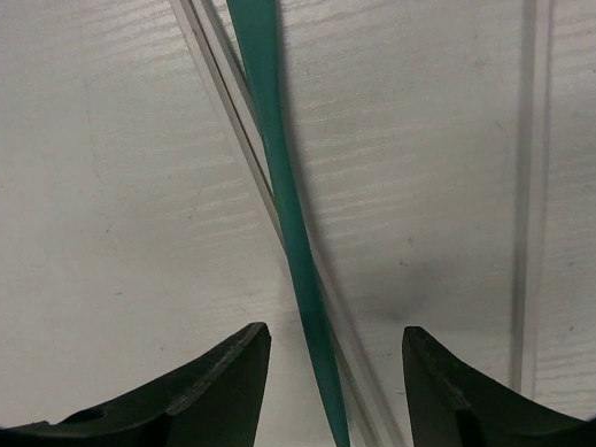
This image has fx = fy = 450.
[INFO] left or right the slim teal plastic utensil seen at 262,48: Left
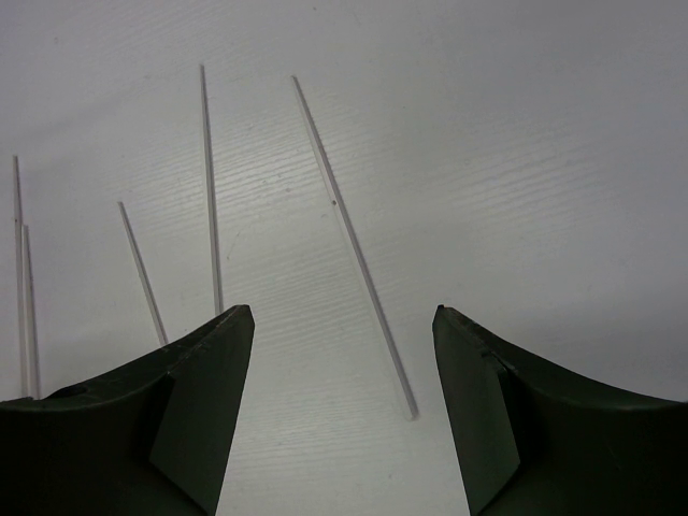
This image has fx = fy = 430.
[INFO] left or right the long stick seen at 406,400: Right
